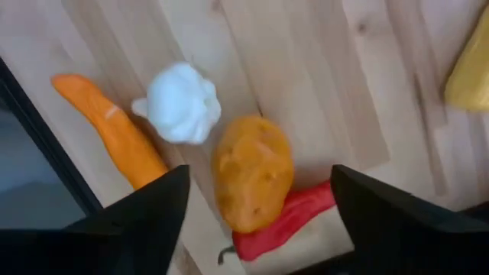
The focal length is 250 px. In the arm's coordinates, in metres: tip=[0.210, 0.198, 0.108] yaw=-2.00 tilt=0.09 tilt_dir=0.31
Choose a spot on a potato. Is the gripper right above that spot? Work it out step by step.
Potato: at (252, 172)
Going straight down, the gripper lands at: (264, 129)
Gap right in the image ≈ -0.008 m
Gap up in the image ≈ -0.026 m
Image right, in the arm's axes = (cos(yaw), sin(yaw)) = (cos(-2.00), sin(-2.00)) = (-0.416, -0.909)
Image up, in the arm's axes = (-sin(yaw), cos(yaw)) = (0.909, -0.416)
Move = gap right × image right + gap up × image up = -0.008 × (-0.416, -0.909) + (-0.026) × (0.909, -0.416) = (-0.020, 0.018) m
Goal = tip + move = (0.210, 0.198) + (-0.020, 0.018) = (0.190, 0.216) m
Distance to move = √((-0.020)² + 0.018²) = 0.027 m
Lined up (within 0.02 m)? 0.027 ≥ 0.02, so no
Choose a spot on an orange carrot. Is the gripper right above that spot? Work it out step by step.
Orange carrot: at (114, 131)
Going straight down, the gripper lands at: (264, 129)
Gap right in the image ≈ -0.117 m
Gap up in the image ≈ -0.004 m
Image right, in the arm's axes = (cos(yaw), sin(yaw)) = (cos(-2.00), sin(-2.00)) = (-0.416, -0.909)
Image up, in the arm's axes = (-sin(yaw), cos(yaw)) = (0.909, -0.416)
Move = gap right × image right + gap up × image up = -0.117 × (-0.416, -0.909) + (-0.004) × (0.909, -0.416) = (0.045, 0.108) m
Goal = tip + move = (0.210, 0.198) + (0.045, 0.108) = (0.255, 0.306) m
Distance to move = √(0.045² + 0.108²) = 0.117 m
Lined up (within 0.02 m)? 0.117 ≥ 0.02, so no
